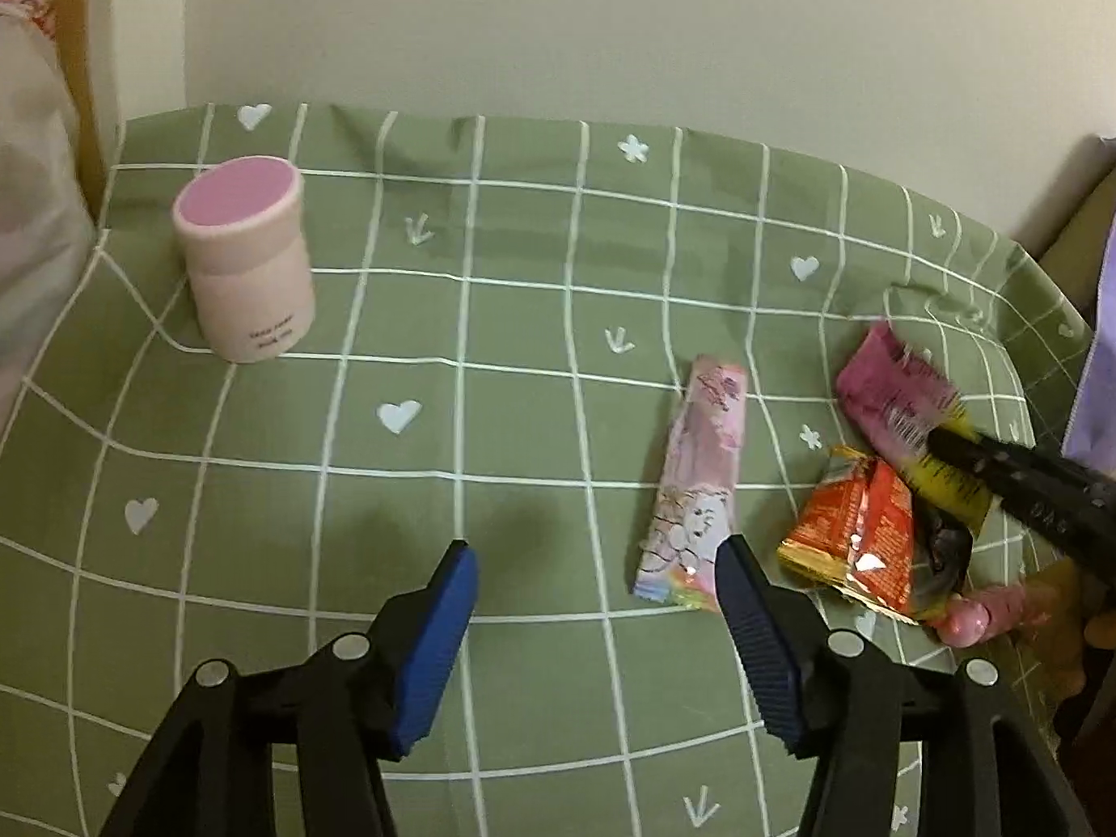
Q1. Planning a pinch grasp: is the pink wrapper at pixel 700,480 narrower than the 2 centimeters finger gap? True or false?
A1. False.

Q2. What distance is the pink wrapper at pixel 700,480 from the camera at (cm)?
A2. 19.7 centimeters.

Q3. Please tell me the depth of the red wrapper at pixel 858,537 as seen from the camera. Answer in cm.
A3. 18.4 centimeters.

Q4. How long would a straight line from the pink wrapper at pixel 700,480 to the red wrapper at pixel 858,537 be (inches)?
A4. 2.9 inches.

